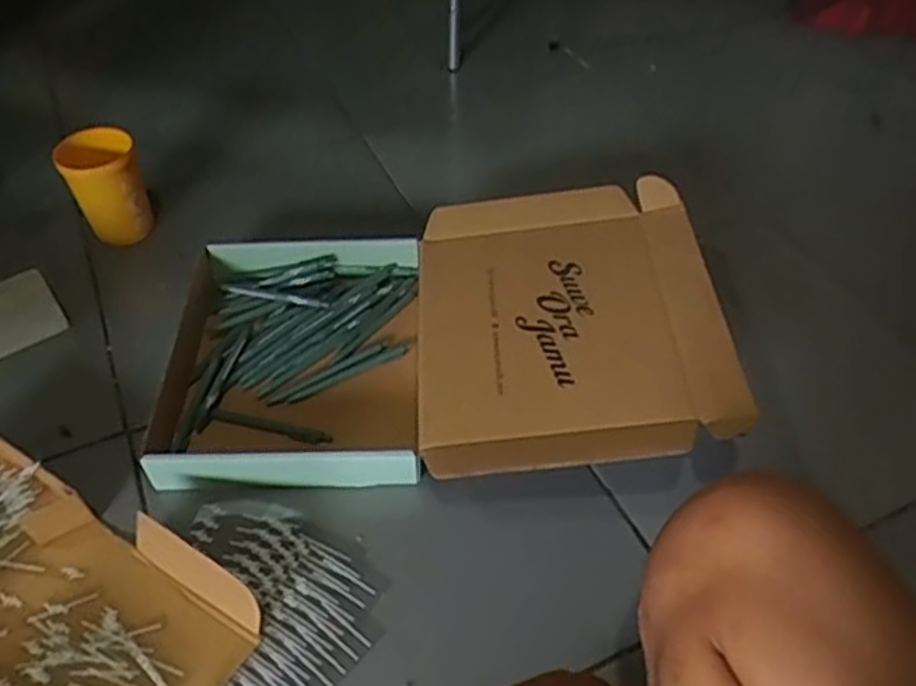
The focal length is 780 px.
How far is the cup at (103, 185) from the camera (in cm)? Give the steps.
Edge pixels: (77, 130), (142, 239)
Real size: about 15.3 cm
Size in pixels = sqrt((142 - 77)^2 + (239 - 130)^2) = 127 px
Distance from the camera = focal length * real size / size in pixels = 780 * 15.3 / 127 = 94.0 cm
